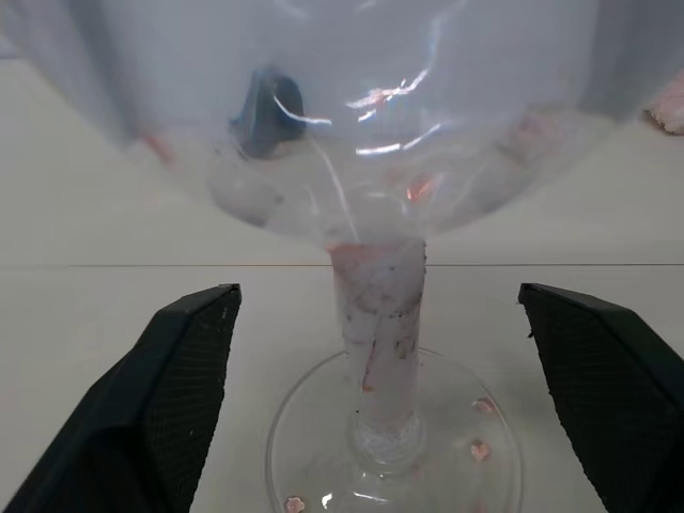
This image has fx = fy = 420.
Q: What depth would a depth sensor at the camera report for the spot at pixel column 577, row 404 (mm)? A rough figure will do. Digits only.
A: 78
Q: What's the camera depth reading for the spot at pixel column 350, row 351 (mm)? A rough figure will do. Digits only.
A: 85
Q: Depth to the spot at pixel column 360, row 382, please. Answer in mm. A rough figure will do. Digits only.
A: 90
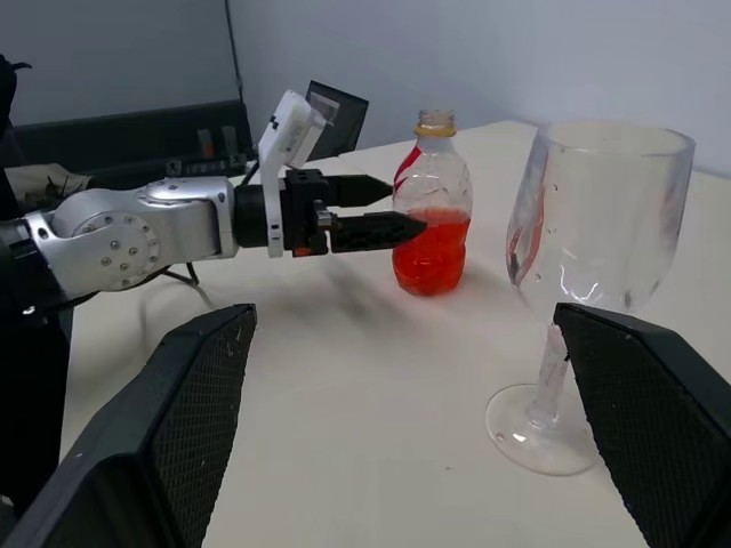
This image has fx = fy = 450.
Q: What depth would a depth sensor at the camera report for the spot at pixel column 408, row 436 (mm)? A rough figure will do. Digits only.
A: 269
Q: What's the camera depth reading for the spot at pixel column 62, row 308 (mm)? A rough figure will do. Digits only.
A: 286
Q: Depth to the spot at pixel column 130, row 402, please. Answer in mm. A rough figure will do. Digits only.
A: 62
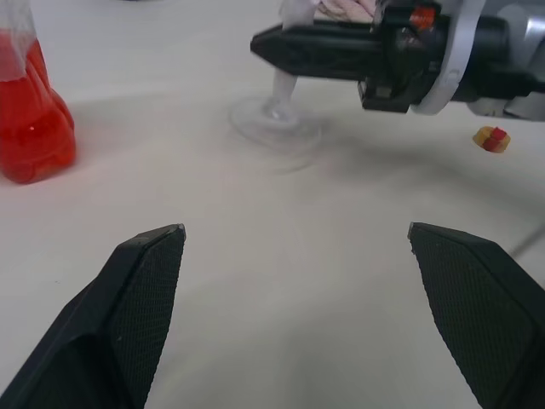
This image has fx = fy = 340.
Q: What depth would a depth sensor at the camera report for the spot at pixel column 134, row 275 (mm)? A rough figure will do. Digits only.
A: 68
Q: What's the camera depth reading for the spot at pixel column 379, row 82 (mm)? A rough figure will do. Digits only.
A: 204
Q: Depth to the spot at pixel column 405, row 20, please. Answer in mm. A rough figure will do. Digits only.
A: 180
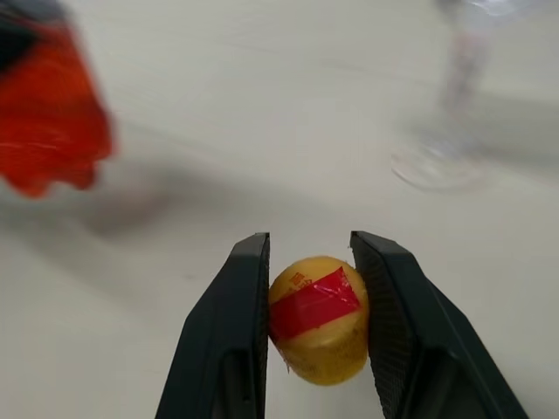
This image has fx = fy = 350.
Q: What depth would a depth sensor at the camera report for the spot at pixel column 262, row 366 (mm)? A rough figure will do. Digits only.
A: 64
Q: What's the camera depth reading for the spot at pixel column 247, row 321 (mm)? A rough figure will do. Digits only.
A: 62
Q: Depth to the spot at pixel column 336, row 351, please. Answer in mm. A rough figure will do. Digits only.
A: 74
